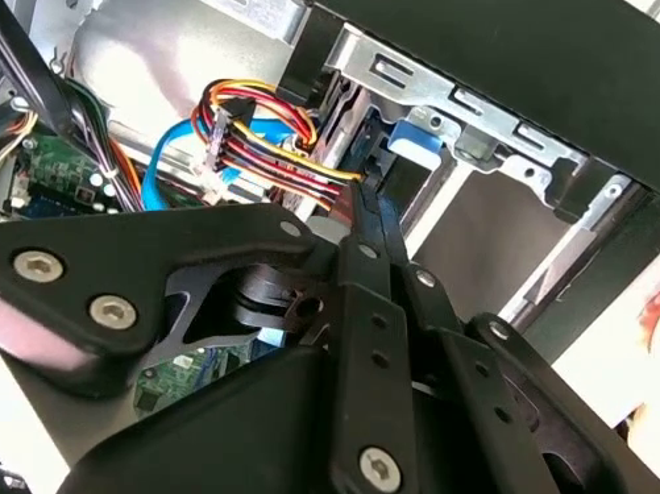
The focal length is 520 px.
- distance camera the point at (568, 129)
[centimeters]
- 14.4 centimeters.
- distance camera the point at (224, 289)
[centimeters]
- 11.2 centimeters.
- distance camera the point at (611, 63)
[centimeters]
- 13.6 centimeters.
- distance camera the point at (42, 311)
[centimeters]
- 6.7 centimeters.
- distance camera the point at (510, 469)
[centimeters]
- 7.5 centimeters.
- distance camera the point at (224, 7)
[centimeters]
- 13.3 centimeters.
